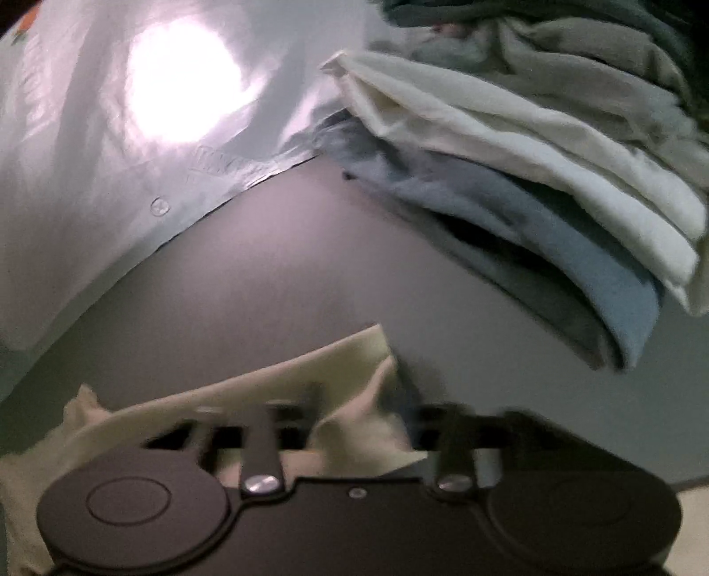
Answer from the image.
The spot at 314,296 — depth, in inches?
10

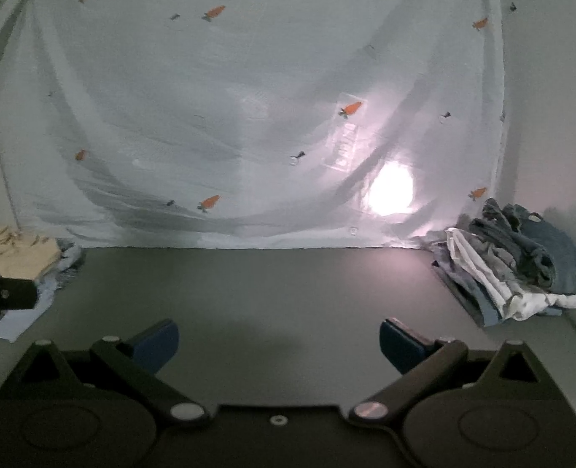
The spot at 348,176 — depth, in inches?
31

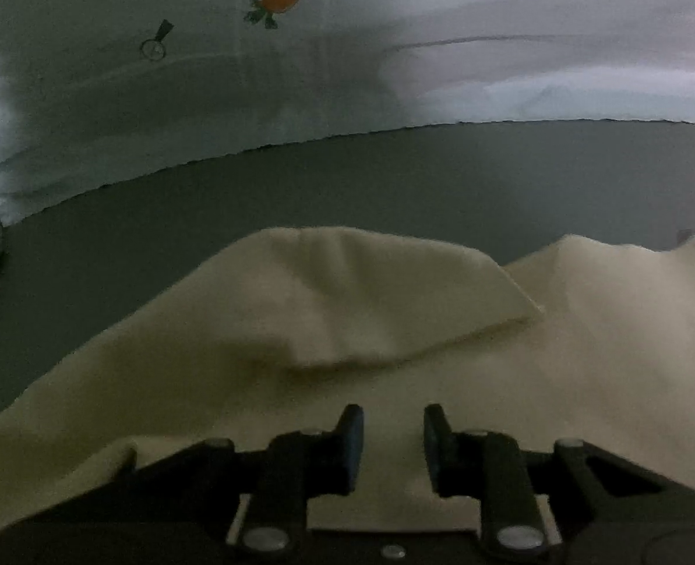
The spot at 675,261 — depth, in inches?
8

